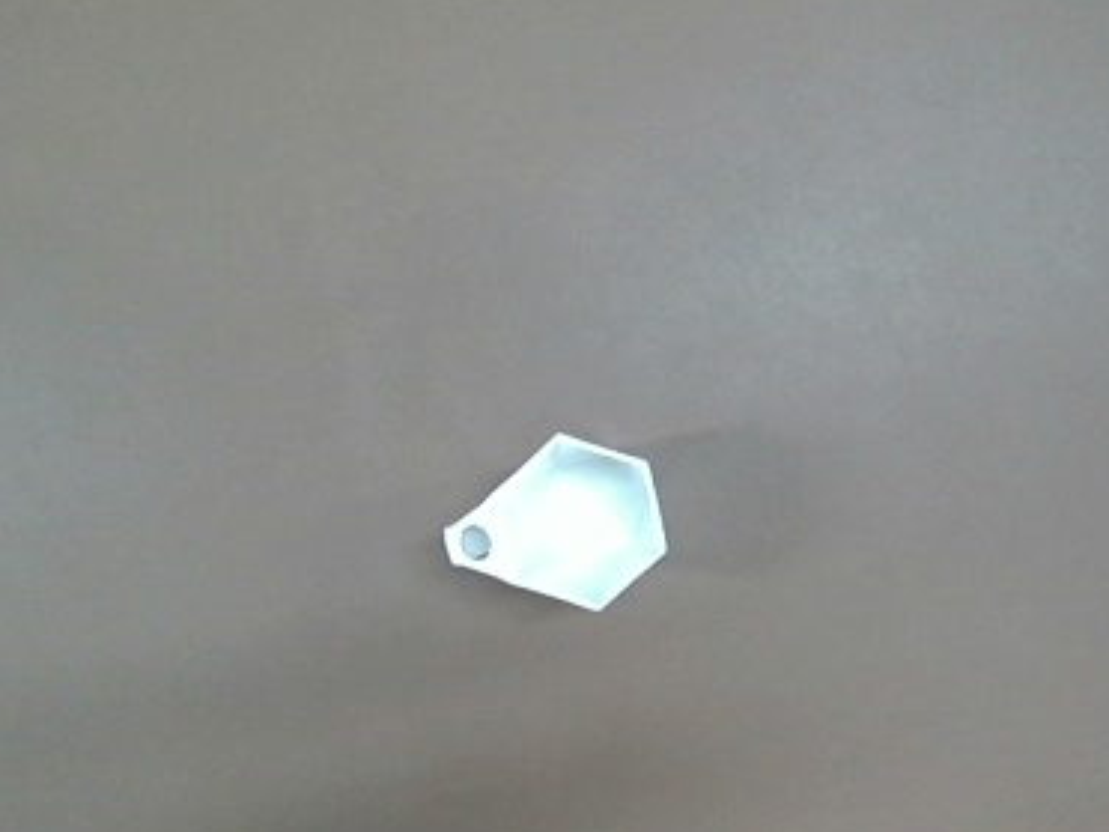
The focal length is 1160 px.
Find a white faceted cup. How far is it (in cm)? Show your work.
Pixel: (564, 526)
Opposite edges: (490, 495), (667, 551)
Size in pixels = sqrt((667 - 490)^2 + (551 - 495)^2) = 186 px
True size: about 10.0 cm
Depth = focal length * true size / size in pixels = 1160 * 10.0 / 186 = 62.4 cm
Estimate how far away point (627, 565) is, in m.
0.642
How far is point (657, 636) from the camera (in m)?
0.667
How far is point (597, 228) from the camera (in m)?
0.635
